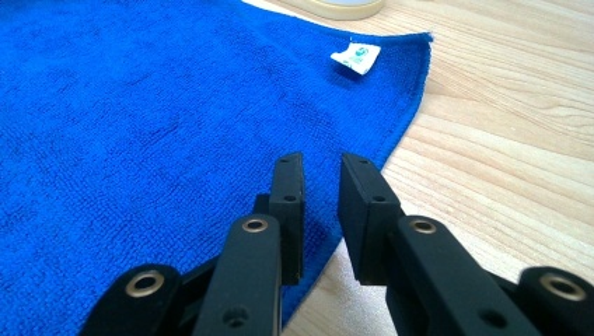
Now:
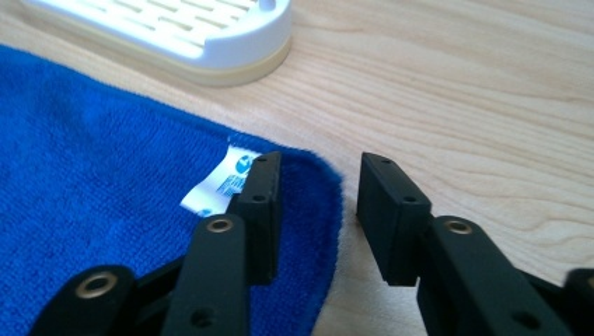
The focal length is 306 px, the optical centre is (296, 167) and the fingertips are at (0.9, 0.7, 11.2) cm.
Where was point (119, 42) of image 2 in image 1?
out of view
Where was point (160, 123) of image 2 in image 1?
[303, 31]
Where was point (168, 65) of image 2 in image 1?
[305, 1]
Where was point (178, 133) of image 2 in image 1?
[315, 36]
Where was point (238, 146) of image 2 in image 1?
[357, 42]
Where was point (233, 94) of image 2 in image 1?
[347, 25]
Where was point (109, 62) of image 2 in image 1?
out of view
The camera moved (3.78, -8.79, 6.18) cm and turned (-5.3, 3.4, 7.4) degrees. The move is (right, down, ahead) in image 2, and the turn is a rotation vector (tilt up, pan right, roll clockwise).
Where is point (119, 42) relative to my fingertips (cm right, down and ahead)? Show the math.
Same point in image 1: out of view, so can't triangulate
Estimated depth ≈ 14.7 cm
Right of the camera = (x - centre x) · depth / focal length = (119 - 296) · 14.7 / 306 = -8.5 cm
Down from the camera = (y - centre y) · depth / focal length = (42 - 167) · 14.7 / 306 = -6.0 cm
Offset = (right, down, depth) - fingertips = (-8.5, -6.0, 14.7) - (0.9, 0.7, 11.2) = (-9.4, -6.7, 3.5) cm
Would closing now pinch that exact spot? no
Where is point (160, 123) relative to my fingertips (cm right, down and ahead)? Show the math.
Same point in image 1: (303, 31)
Lens distortion: small
Without the rotation = (303, 31) rotated by (5.3, -3.4, -7.4) degrees = (264, -3)
Disparity in y = -3 - 123 = -126 px
Pixels from centre = -3 - 167 = -170 px
Depth = (focal length · move down - pixels from centre · move ahead) / disparity = (306 · (-8.79) - (-170) · 6.18) / (-126) = (-2689.74 - (-1050.6)) / (-126) = -1639.14 / (-126) = 13.0 cm
Right of the camera = (x - centre x) · depth / focal length = (160 - 296) · 13.0 / 306 = -5.8 cm
Down from the camera = (y - centre y) · depth / focal length = (123 - 167) · 13.0 / 306 = -1.9 cm
Offset = (right, down, depth) - fingertips = (-5.8, -1.9, 13.0) - (0.9, 0.7, 11.2) = (-6.7, -2.6, 1.8) cm
Would closing now pinch that exact spot? no
